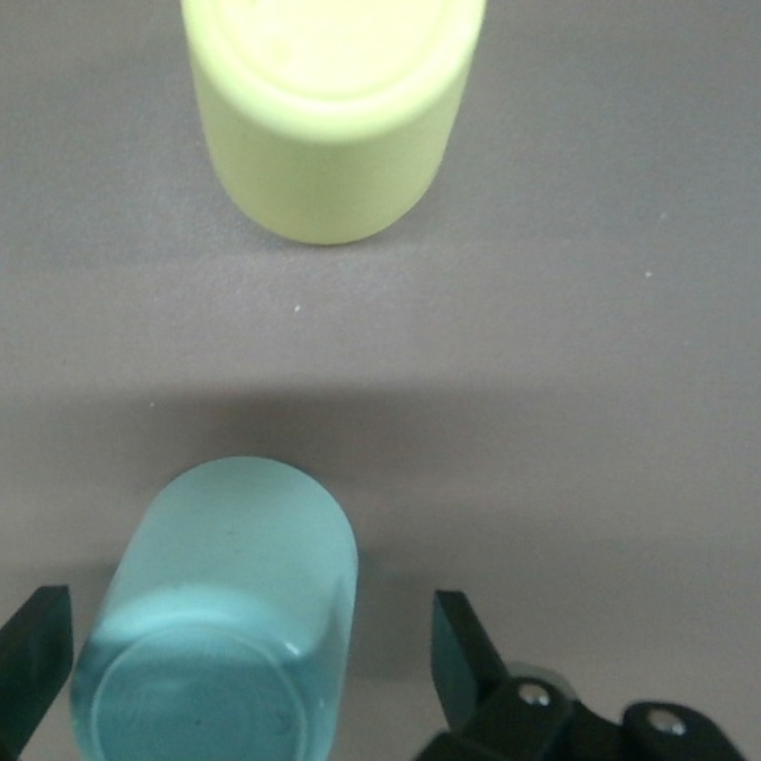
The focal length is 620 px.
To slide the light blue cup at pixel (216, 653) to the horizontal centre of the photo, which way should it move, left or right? Right
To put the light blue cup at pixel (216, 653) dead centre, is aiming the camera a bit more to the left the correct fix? Yes
